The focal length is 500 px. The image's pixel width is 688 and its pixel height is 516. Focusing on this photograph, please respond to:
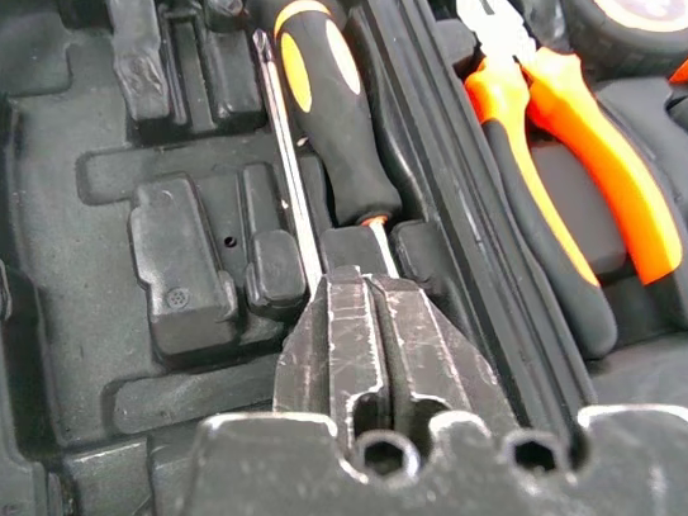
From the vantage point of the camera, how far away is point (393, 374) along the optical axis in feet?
0.23

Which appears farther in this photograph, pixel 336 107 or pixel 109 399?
pixel 336 107

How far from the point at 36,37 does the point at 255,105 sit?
77 millimetres

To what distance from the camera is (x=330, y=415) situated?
63 mm

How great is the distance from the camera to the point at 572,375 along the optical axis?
129 millimetres

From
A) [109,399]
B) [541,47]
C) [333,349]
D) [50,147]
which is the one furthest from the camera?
[541,47]

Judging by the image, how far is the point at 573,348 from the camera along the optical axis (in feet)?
0.43

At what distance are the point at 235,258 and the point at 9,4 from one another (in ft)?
0.37

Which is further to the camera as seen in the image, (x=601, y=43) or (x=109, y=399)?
(x=601, y=43)

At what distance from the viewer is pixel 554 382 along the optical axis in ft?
0.42

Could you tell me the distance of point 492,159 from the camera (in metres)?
0.15

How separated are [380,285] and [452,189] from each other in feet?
0.19

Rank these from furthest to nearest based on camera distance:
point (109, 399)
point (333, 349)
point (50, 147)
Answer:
point (50, 147) → point (109, 399) → point (333, 349)

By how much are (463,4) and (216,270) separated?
134 mm

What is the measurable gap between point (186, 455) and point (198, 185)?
75 mm

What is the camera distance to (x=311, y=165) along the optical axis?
15.2 centimetres

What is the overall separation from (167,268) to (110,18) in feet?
0.29

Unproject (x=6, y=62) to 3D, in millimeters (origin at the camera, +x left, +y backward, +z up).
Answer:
(107, -158, 62)

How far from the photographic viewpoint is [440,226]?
0.15 meters

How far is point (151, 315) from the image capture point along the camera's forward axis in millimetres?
124

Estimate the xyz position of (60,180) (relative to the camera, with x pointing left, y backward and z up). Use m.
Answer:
(0.086, -0.150, 0.024)

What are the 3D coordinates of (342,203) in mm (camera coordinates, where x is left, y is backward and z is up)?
(0, -148, 16)

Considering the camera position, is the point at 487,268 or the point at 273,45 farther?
the point at 273,45
